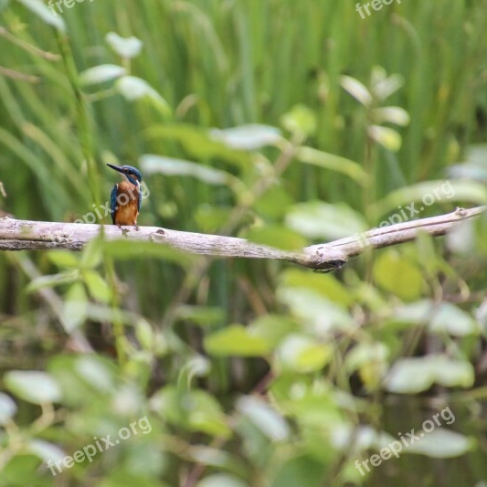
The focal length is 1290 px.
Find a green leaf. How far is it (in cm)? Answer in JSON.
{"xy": [185, 170], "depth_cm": 119.7}
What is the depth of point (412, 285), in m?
1.16
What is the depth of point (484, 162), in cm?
117.8
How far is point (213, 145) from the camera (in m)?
1.14
